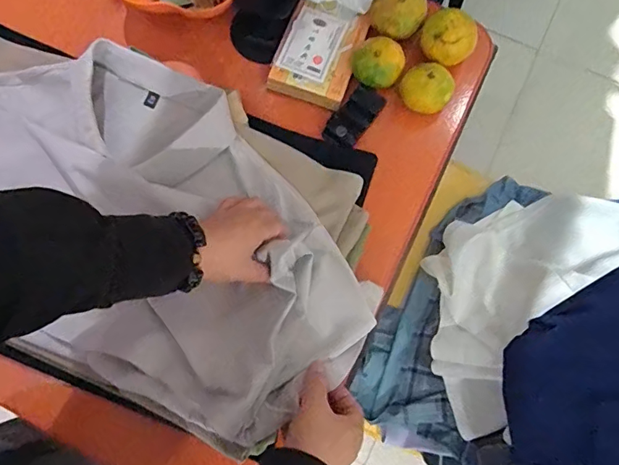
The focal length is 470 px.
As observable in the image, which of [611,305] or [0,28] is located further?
[0,28]

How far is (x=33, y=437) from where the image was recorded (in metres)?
0.597

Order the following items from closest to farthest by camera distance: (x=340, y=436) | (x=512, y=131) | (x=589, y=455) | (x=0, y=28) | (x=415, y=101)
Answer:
1. (x=340, y=436)
2. (x=589, y=455)
3. (x=415, y=101)
4. (x=0, y=28)
5. (x=512, y=131)

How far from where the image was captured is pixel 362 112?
1.871 feet

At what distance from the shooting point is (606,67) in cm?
130.9

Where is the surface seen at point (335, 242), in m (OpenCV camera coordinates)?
(0.029, 0.011, 0.513)

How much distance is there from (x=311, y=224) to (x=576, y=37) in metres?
1.276

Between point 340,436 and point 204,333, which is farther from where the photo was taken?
point 204,333

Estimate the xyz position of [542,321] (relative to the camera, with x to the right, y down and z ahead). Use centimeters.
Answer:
(26.6, 10.2, 53.1)

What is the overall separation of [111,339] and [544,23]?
1440mm

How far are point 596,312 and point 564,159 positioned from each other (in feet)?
2.795

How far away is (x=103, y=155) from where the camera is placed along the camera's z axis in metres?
0.501

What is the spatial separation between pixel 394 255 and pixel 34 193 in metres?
0.363

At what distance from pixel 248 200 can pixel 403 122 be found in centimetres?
21.6

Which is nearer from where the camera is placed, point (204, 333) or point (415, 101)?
point (204, 333)

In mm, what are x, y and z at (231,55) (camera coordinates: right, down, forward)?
(-101, -227, 601)

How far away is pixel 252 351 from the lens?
45.8cm

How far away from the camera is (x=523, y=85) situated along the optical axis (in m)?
1.292

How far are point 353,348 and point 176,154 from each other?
280mm

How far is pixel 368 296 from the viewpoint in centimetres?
50.4

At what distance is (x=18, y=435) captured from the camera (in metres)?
0.596

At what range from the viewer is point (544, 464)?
486 mm

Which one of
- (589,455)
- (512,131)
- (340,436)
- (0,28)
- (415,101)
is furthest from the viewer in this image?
(512,131)
